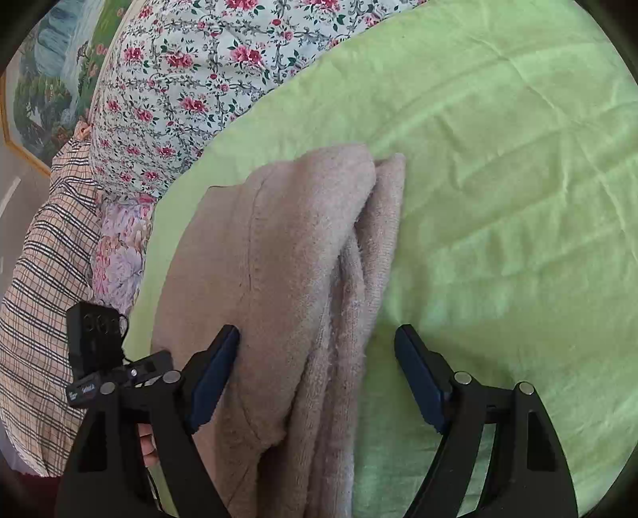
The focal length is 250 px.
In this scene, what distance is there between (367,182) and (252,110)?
1.030 feet

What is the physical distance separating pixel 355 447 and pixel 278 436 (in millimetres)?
39

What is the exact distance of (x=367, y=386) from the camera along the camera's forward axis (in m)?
0.108

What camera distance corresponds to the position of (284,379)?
9.2cm

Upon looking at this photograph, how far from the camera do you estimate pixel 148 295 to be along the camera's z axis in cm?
47.7

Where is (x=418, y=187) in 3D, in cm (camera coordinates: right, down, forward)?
(6.4, -4.7, 13.9)

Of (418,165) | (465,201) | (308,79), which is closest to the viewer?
(465,201)

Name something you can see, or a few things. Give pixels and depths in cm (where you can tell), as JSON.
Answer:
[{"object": "plaid cloth", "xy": [43, 271]}, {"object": "floral quilt", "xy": [187, 80], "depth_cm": 29.2}]

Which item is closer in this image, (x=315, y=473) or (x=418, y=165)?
(x=315, y=473)

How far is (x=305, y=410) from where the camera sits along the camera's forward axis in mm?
90

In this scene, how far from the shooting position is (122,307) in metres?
0.563

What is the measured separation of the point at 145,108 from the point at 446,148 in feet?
1.649

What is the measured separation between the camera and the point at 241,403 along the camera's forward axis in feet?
0.304

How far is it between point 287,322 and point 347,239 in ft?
0.156

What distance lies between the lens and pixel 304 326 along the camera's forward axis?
0.322 ft

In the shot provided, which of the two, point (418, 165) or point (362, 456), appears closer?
point (362, 456)

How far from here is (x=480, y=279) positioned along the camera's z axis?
9.3cm

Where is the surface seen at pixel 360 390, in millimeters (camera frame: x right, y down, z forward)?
(22, 63, 108)
